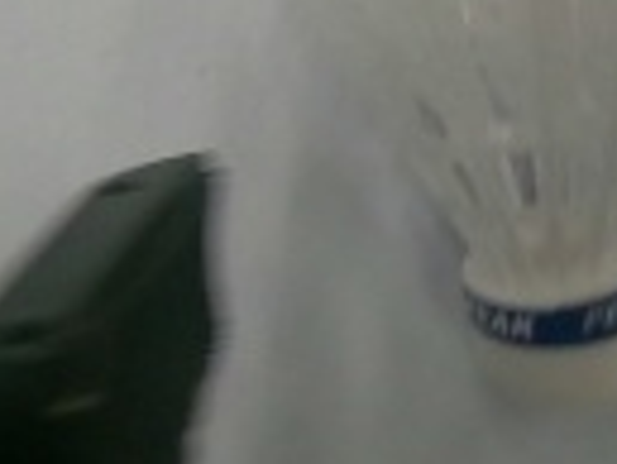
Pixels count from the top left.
Looking at this photo, what's the depth of pixel (x=600, y=212) in metres?
0.128 metres
distance camera pixel (x=442, y=447)
I need it in metres.
0.153 metres
Hey, which is nearer the camera, pixel (x=332, y=212) or pixel (x=2, y=332)?
Pixel (x=2, y=332)
Pixel (x=303, y=131) is how far from the camera in metres?
0.147 metres
Could you estimate how far pixel (x=461, y=303) is from the camera in metres?
0.151 metres
So how far is pixel (x=332, y=212) from pixel (x=423, y=322) in metres?
0.021 metres
